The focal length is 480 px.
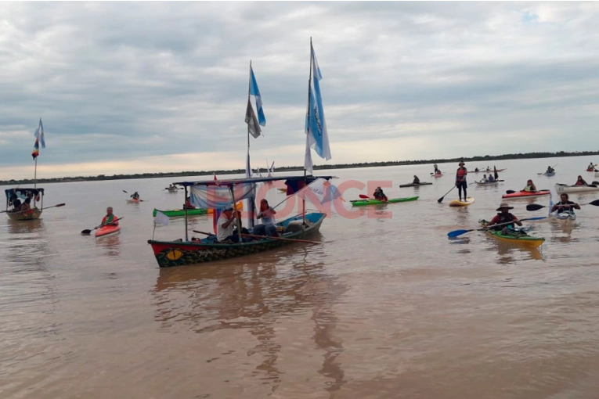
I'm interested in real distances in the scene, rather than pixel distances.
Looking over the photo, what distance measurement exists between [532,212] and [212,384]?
18508 millimetres

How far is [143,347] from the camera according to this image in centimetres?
659

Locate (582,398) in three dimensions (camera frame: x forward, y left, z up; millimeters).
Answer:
(4613, -2708, -1909)

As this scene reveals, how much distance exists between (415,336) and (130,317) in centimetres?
470

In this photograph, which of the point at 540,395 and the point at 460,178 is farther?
the point at 460,178

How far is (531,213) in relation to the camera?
20.2 meters

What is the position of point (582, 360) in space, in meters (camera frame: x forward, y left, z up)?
(5.40, -3.18, -1.80)

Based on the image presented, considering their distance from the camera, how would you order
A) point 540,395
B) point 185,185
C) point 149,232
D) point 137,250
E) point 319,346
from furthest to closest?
point 149,232 > point 137,250 > point 185,185 > point 319,346 > point 540,395

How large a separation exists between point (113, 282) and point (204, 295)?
115 inches

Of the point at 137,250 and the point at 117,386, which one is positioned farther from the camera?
the point at 137,250

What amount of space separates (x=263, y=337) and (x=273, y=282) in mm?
3400

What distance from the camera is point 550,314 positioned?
693cm

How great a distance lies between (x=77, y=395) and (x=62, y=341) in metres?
2.03

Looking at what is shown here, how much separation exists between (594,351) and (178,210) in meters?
23.5

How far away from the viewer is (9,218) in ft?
101

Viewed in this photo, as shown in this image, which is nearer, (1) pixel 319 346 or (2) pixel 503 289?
(1) pixel 319 346

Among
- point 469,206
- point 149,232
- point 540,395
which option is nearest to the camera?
point 540,395

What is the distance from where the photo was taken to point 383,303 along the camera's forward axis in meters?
8.02

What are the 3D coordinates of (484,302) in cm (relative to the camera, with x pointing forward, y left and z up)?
(767, -294, -164)

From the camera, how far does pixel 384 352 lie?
235 inches

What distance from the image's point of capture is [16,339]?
7.21 meters

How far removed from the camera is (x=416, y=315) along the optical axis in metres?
7.26

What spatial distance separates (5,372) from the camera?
5992 millimetres
